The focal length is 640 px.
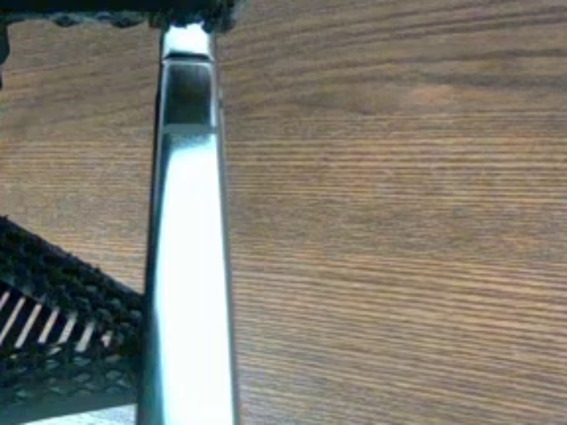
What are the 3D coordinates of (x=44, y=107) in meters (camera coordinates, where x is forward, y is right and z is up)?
(0.315, -0.122, 0.054)

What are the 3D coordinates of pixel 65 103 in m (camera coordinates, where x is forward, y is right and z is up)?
(0.310, -0.109, 0.055)

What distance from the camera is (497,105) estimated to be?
0.769ft

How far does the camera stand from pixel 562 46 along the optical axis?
0.230m

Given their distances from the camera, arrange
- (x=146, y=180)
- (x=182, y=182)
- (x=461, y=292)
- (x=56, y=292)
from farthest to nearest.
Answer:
(x=146, y=180)
(x=461, y=292)
(x=56, y=292)
(x=182, y=182)

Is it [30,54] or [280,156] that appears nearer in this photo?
[280,156]

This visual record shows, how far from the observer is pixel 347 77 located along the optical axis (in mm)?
256

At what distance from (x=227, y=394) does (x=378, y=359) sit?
6.97 inches

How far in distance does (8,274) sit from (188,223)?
0.077 metres

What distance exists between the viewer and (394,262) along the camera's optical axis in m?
0.240

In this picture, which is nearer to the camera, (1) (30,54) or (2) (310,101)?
(2) (310,101)

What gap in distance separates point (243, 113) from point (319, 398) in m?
0.120

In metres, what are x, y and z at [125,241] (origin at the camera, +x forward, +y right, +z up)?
(0.285, -0.073, -0.013)

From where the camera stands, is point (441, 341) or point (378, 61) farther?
point (378, 61)

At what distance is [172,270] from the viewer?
0.259 ft

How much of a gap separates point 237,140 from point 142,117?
0.051 meters

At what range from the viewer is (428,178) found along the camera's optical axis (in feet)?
0.787

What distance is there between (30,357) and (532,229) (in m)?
0.169

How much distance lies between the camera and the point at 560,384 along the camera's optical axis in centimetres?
21.6

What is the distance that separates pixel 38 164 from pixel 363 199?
16.7 centimetres

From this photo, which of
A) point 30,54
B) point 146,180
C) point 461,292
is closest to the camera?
point 461,292

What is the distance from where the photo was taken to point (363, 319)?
24.2cm

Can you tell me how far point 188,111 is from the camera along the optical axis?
0.320 feet
